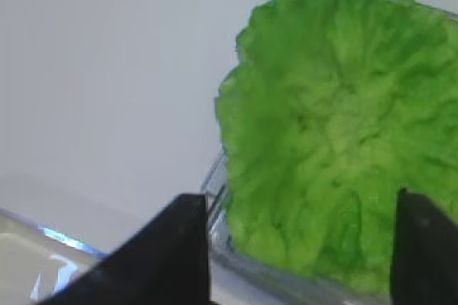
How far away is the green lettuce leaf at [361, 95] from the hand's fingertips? Estimated at 5 inches.
